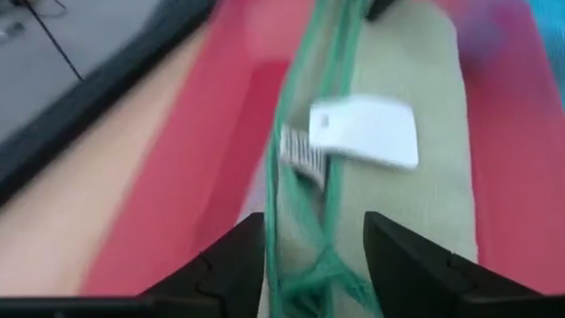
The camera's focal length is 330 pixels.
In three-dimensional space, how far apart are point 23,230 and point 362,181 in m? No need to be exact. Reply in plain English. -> About 0.21 meters, straight-line.
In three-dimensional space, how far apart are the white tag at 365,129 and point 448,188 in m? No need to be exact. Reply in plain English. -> About 0.04 meters, straight-line.
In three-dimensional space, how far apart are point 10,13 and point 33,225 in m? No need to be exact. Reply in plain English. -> About 2.39 meters, straight-line.
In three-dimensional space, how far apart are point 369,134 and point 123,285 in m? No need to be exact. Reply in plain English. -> About 0.15 meters, straight-line.
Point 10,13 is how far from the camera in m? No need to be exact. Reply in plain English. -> About 1.93 meters.
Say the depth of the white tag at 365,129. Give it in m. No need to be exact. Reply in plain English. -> I'd say 0.15 meters.
